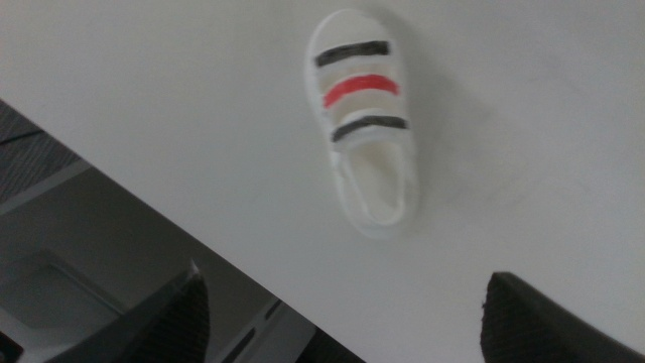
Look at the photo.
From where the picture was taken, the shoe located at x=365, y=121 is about 23.4 cm away.
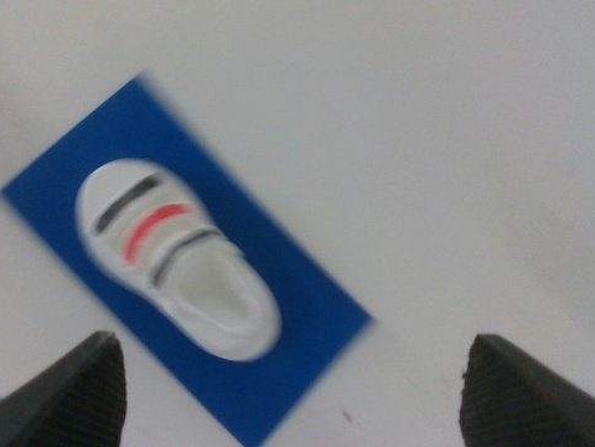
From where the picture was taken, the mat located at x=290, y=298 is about 30.5 cm away.
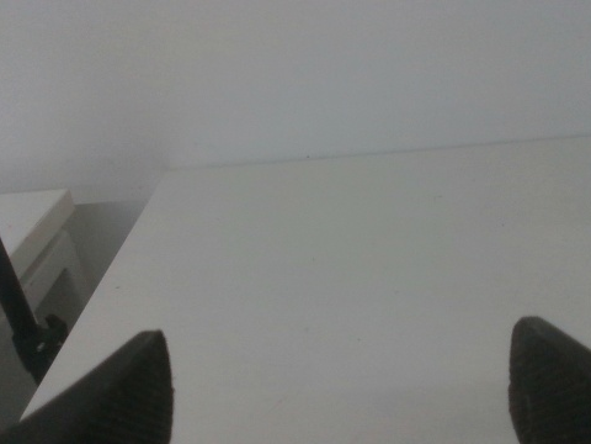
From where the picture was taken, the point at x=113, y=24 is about 58.8 cm away.
